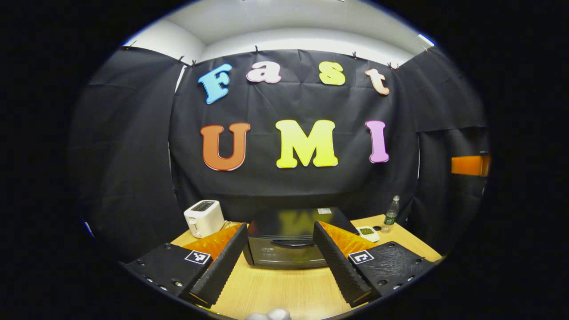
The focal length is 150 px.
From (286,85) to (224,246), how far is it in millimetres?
831

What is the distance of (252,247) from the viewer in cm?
30.5

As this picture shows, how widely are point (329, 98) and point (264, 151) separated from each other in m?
0.503

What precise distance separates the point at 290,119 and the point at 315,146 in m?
0.205

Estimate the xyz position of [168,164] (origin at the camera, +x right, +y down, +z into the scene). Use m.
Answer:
(-0.667, 0.010, 0.623)

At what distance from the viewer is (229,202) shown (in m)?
0.680

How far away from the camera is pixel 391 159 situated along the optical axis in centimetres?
67.1

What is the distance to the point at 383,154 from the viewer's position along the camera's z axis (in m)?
0.665

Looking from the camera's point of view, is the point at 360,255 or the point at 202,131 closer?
the point at 360,255

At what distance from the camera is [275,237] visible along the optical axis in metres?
0.306

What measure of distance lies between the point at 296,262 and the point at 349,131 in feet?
2.386

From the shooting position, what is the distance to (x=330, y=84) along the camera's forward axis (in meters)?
0.690

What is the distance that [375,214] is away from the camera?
69.3 centimetres

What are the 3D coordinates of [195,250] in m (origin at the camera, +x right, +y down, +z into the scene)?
(-0.065, 0.074, 0.071)

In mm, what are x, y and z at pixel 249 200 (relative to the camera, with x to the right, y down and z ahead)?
(-171, 212, 679)

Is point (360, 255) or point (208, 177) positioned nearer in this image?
point (360, 255)

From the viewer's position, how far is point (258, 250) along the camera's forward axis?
30.7 cm

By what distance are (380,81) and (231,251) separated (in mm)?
1171

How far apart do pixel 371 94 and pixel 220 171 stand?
103.6 cm

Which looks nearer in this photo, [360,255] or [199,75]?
[360,255]

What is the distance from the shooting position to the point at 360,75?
66.9 centimetres
